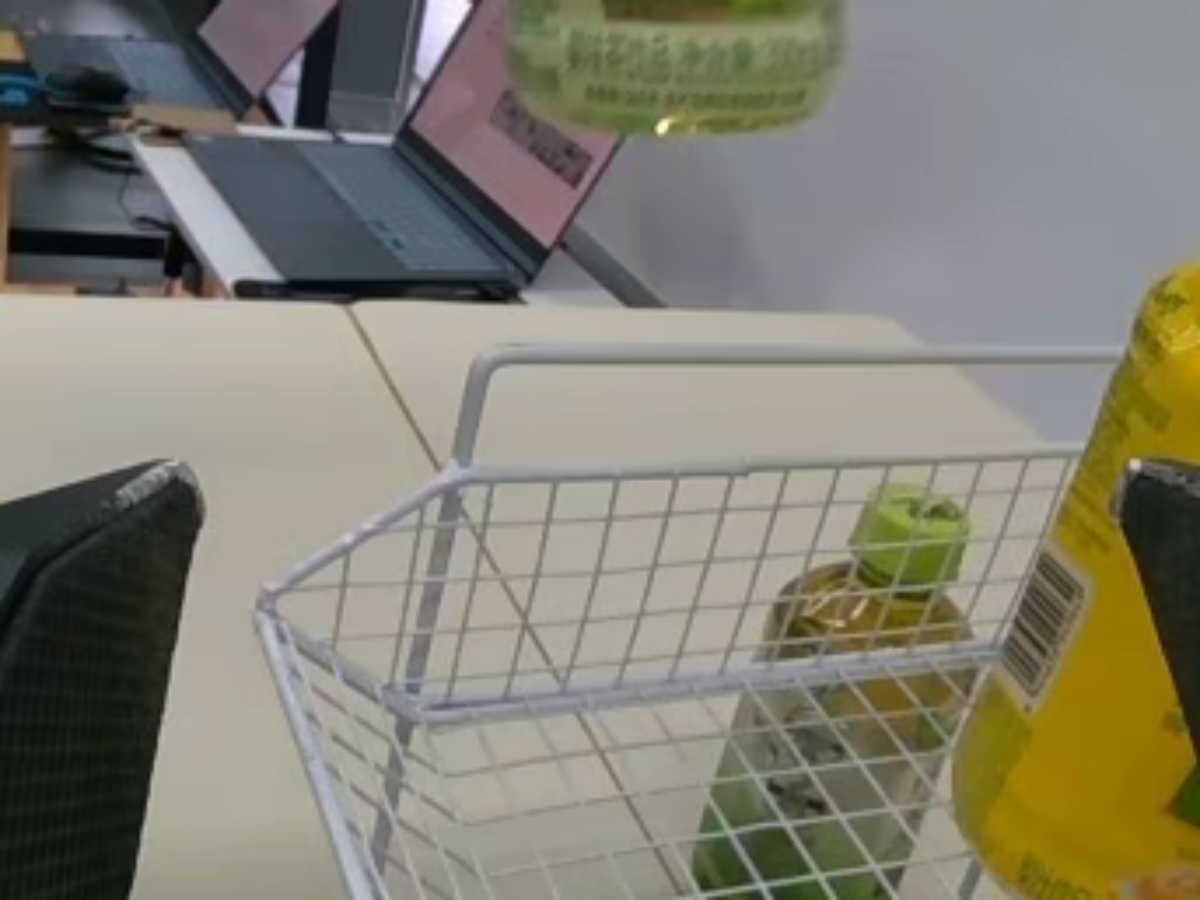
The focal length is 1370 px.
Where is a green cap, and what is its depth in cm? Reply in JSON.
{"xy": [911, 537], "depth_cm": 36.4}
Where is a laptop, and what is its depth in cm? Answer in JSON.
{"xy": [442, 211], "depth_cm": 119.4}
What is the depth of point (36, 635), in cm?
7.1
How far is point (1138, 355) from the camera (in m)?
0.216
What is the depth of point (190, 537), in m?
0.100
